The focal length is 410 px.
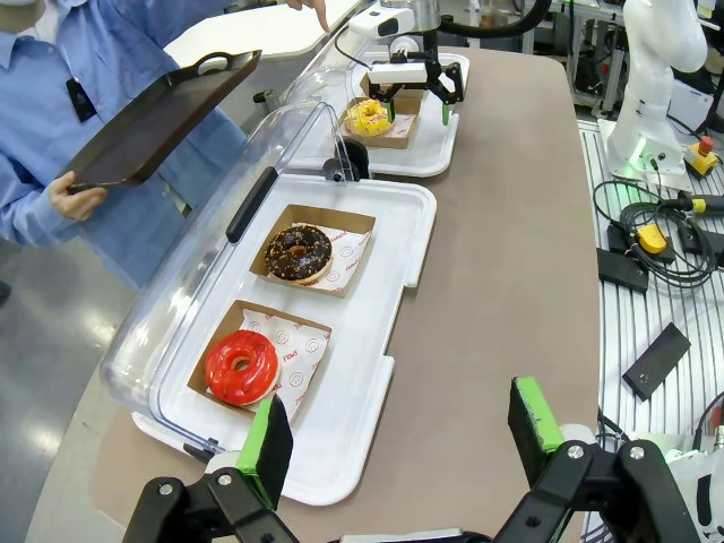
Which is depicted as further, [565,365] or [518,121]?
[518,121]

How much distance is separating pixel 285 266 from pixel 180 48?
1.335m

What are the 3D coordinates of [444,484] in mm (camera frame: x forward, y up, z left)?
(383, -216, -87)

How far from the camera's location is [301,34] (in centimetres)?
115.9

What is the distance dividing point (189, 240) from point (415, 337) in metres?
0.281

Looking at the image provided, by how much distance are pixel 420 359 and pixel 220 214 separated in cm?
27.6

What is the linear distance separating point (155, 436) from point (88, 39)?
62.4cm

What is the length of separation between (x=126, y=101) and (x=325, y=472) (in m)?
0.659

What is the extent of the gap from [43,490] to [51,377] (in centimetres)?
56.9

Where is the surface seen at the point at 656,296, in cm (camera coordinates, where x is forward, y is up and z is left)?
(61.3, -3.6, -54.1)

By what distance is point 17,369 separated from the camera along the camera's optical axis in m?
1.578

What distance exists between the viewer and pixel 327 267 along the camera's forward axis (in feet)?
1.785

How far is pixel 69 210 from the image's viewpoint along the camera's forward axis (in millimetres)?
482

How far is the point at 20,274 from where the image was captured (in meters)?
1.984

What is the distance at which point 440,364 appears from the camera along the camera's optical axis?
0.464 m

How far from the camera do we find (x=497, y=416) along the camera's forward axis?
0.418 metres

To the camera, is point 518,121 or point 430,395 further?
point 518,121

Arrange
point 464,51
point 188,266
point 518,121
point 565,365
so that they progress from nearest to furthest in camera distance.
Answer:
point 188,266, point 565,365, point 518,121, point 464,51

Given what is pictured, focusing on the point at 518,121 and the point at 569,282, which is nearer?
the point at 569,282

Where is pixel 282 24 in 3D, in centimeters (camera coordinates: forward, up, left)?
(126.3, 91.0, 28.2)

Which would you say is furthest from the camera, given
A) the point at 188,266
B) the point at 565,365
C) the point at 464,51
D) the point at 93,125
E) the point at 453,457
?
the point at 464,51

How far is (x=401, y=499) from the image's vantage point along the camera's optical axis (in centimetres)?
38.1

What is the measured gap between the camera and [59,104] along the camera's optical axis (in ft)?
1.646
